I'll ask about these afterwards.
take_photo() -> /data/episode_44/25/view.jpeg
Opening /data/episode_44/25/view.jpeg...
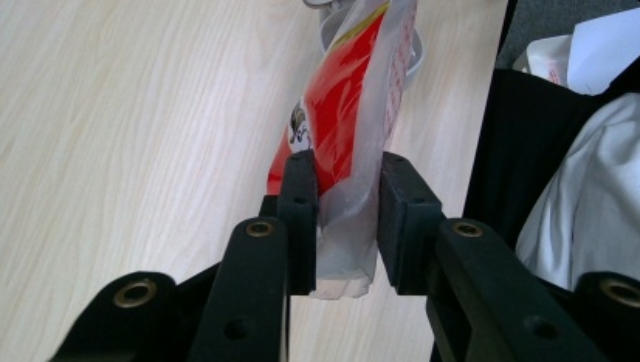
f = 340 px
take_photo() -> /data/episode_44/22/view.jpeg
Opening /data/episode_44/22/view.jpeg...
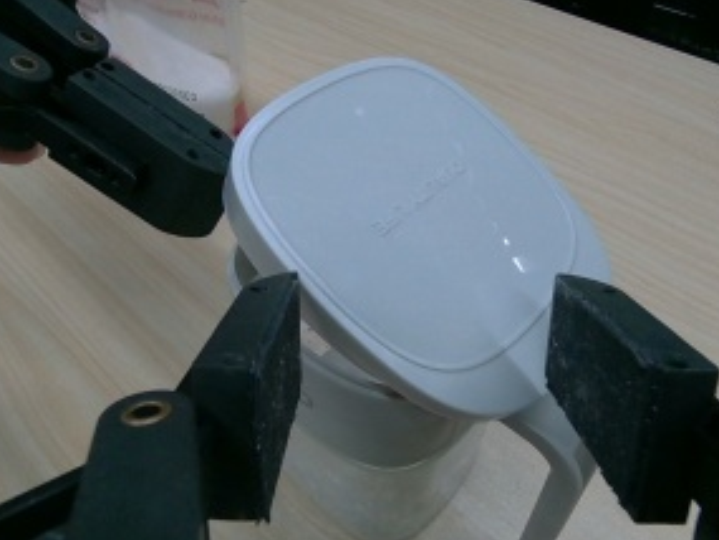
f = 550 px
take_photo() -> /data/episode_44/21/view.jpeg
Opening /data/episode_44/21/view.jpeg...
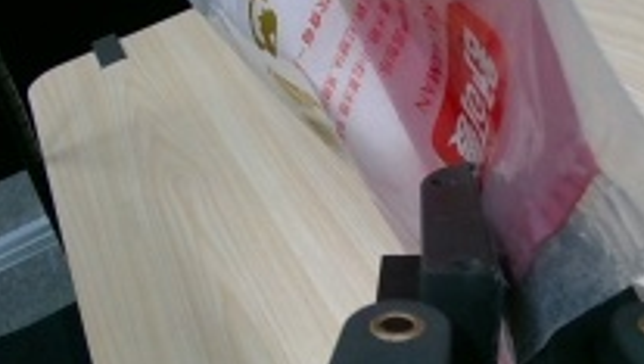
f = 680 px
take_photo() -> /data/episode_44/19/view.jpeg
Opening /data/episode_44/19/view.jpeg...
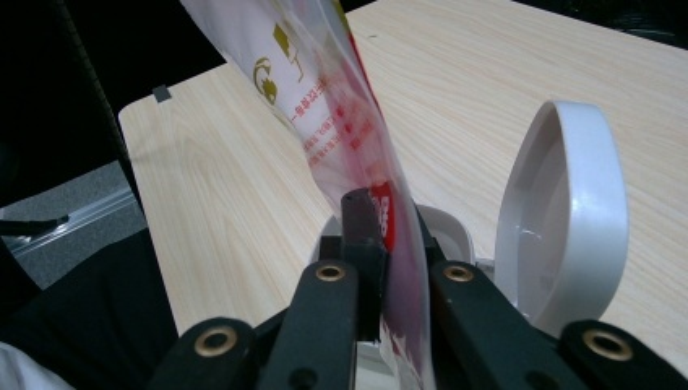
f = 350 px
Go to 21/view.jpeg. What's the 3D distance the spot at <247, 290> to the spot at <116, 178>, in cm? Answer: 14.1 centimeters or so.
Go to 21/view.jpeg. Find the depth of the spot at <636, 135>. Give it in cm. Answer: About 6.9 centimeters.
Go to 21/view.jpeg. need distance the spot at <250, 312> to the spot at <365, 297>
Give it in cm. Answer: Somewhere around 5.6 centimeters.
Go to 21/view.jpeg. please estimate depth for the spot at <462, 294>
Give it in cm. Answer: The depth is 7.9 centimeters.
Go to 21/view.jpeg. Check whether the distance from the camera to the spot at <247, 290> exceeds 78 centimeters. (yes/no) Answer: No
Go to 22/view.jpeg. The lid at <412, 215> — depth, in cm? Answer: It's about 13.2 centimeters away.
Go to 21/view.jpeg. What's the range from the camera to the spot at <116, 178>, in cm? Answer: Roughly 43.9 centimeters.
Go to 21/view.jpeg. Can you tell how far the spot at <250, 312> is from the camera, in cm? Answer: Close to 33.3 centimeters.
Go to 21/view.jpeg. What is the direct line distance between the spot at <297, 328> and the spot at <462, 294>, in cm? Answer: Approximately 24.6 centimeters.
